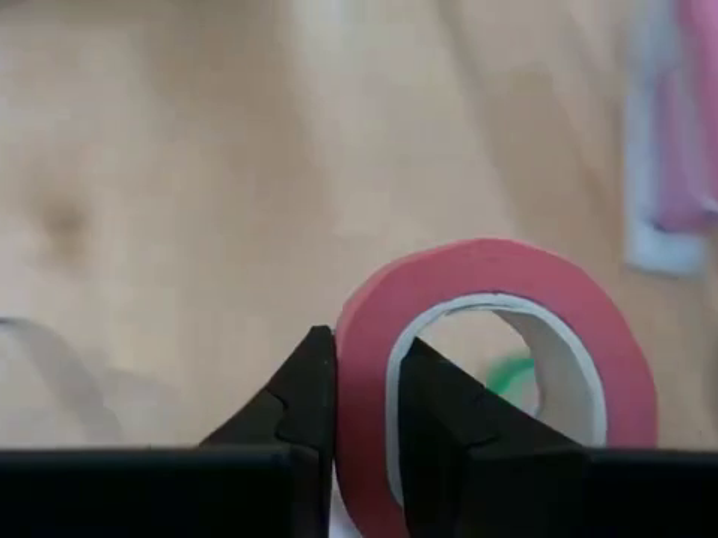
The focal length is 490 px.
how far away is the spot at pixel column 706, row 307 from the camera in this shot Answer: 26.3 centimetres
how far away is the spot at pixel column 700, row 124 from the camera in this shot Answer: 22.5 centimetres
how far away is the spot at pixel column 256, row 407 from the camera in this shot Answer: 6.7 centimetres
